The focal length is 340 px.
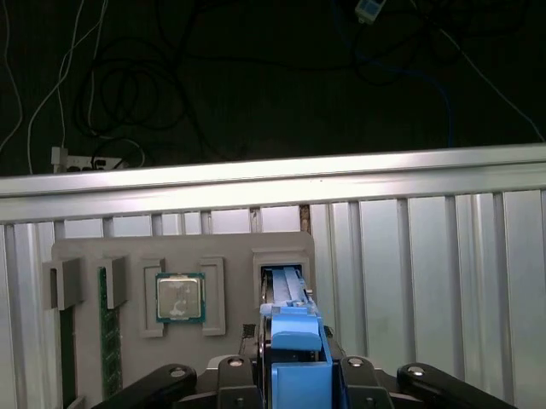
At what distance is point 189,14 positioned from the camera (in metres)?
1.08

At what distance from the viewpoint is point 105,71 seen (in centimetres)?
109.2

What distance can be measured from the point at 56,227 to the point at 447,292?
12.66 inches

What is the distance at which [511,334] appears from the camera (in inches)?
10.78

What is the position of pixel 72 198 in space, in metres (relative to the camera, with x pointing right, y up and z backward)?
(-0.162, 0.008, -0.270)

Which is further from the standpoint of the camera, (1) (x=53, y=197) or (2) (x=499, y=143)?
(2) (x=499, y=143)

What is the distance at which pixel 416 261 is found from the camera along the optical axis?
10.76 inches

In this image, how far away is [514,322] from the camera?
27.4 centimetres

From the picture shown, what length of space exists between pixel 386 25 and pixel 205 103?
2.088 feet

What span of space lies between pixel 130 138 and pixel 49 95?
308 mm

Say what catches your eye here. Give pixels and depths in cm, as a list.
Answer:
- grey fixture tray [86, 250]: 26.4 cm
- processor [180, 298]: 25.1 cm
- disk [286, 285]: 18.5 cm

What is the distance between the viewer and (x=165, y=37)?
1.08m

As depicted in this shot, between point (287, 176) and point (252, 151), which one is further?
point (252, 151)

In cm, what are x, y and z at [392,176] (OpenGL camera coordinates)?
(9.7, 2.6, -27.3)

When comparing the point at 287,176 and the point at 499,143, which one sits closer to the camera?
the point at 287,176

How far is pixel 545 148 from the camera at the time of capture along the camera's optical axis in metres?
0.27

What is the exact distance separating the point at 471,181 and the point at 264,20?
1.01 meters

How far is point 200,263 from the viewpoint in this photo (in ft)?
0.83
